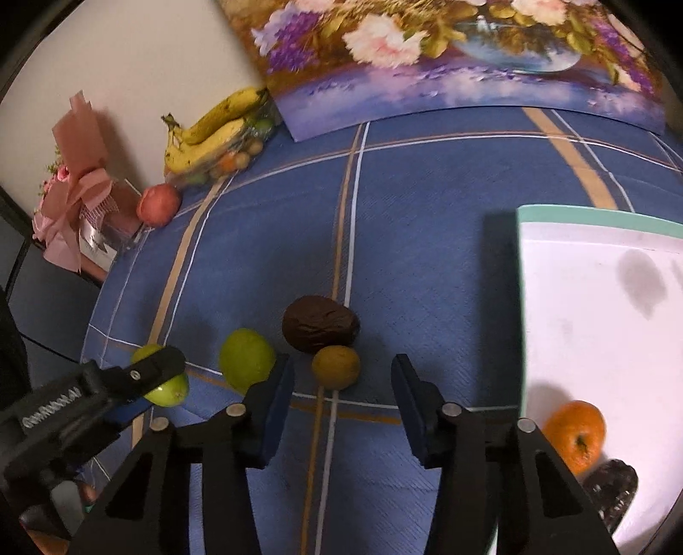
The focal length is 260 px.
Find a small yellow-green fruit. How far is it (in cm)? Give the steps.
Position in the image: (335, 363)
Edge pixels: (312, 367), (360, 367)
Apparent size = 360 - 312 = 48 px
Real size ≈ 2.5 cm
Depth = focal length · real size / apparent size = 260 · 2.5 / 48 = 13.5 cm
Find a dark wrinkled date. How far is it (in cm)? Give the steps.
Position in the image: (316, 322)
Edge pixels: (282, 330), (354, 314)
Apparent size = √((354 - 282)² + (330 - 314)²) = 74 px
Real size ≈ 4.3 cm
Depth = focal length · real size / apparent size = 260 · 4.3 / 74 = 15.1 cm
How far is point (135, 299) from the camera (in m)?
0.31
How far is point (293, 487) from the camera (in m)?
0.13
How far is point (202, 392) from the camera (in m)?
0.18
